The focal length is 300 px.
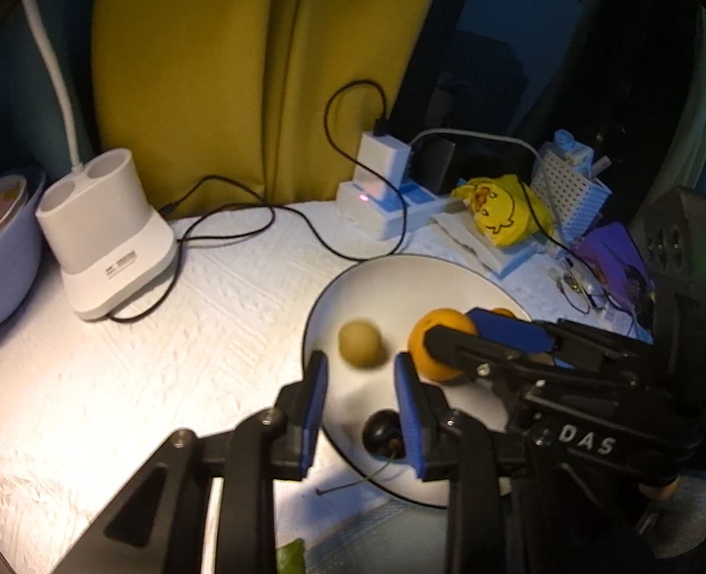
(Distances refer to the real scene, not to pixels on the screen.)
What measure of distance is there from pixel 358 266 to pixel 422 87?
25.5 cm

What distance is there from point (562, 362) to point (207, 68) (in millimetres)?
308

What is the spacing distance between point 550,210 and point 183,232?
18.11 inches

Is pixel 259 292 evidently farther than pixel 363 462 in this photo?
Yes

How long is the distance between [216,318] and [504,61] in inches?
20.48

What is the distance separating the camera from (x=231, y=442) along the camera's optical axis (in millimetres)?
66

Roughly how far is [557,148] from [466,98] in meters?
0.160

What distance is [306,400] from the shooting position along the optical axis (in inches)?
3.43

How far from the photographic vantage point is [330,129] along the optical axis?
238 millimetres

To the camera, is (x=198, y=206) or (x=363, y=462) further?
(x=198, y=206)

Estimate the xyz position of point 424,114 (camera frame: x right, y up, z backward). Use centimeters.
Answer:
(8.8, 21.6, -31.8)

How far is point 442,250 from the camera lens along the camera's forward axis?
28.0 cm

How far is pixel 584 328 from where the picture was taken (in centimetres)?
14.6

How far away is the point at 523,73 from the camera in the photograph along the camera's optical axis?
0.354 meters

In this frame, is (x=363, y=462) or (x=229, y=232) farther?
(x=229, y=232)

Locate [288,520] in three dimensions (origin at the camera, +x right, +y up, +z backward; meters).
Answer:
(-0.032, -0.114, -0.109)

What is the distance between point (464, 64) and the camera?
315mm

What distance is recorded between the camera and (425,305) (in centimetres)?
21.6

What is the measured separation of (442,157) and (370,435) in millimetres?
271

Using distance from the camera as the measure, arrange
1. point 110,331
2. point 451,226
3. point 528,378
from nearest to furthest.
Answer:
point 528,378 → point 110,331 → point 451,226

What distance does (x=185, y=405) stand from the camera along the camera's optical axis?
0.448 ft

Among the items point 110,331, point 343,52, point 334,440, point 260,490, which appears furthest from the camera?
point 343,52

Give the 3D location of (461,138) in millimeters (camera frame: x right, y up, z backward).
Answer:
(113, 156, -267)
